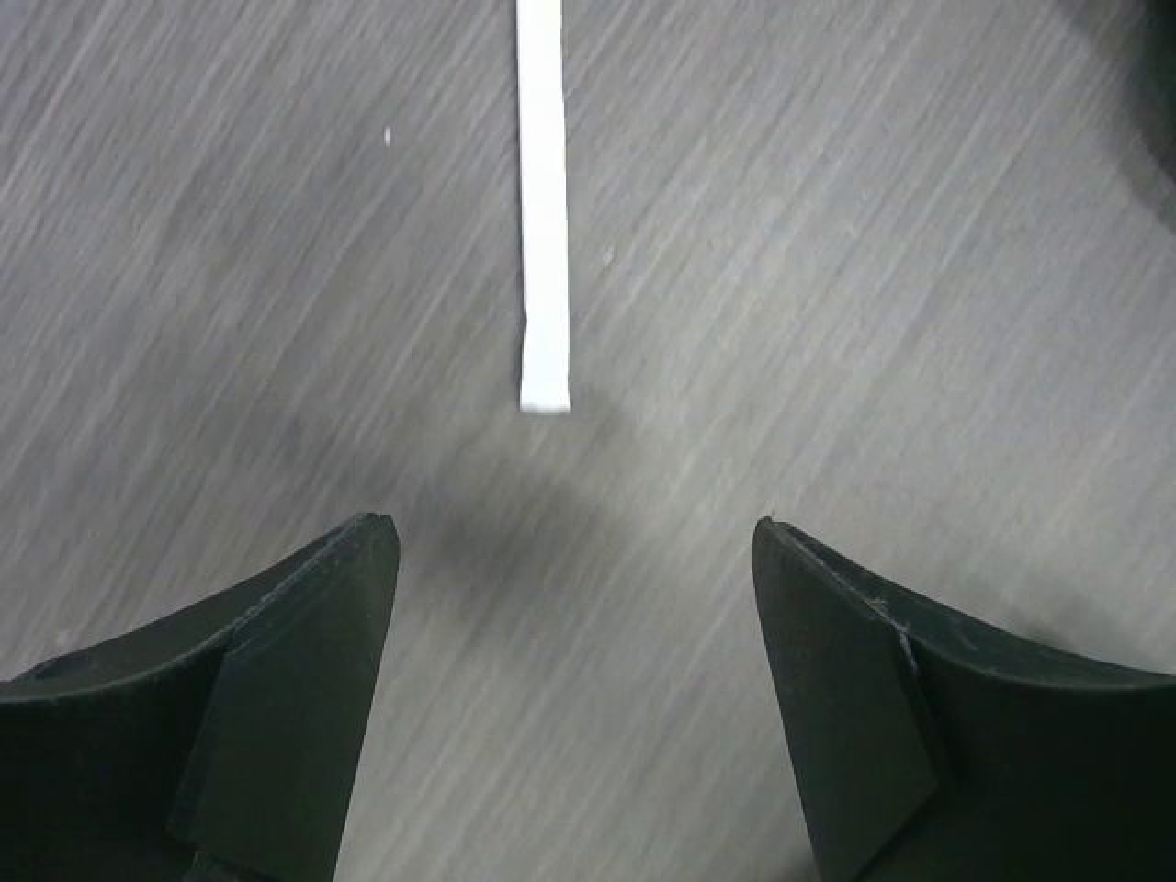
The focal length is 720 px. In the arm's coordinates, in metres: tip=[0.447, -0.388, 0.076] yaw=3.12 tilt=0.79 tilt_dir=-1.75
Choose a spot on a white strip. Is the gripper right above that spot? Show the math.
White strip: at (541, 41)
Spot straight below the gripper: (544, 490)
Offset right in the picture: about -0.002 m
Offset up in the picture: about 0.118 m
Picture right, in the arm's axes = (cos(yaw), sin(yaw)) = (cos(3.12), sin(3.12)) = (-1.000, 0.022)
Picture up, in the arm's axes = (-sin(yaw), cos(yaw)) = (-0.022, -1.000)
Move = offset right * picture right + offset up * picture up = -0.002 * (-1.000, 0.022) + 0.118 * (-0.022, -1.000) = (-0.001, -0.118) m
New position = tip + move = (0.447, -0.388) + (-0.001, -0.118) = (0.446, -0.506) m
Distance to move = sqrt((-0.001)^2 + (-0.118)^2) = 0.118 m
Lined up (within 0.02 m)? 0.118 >= 0.02, so no
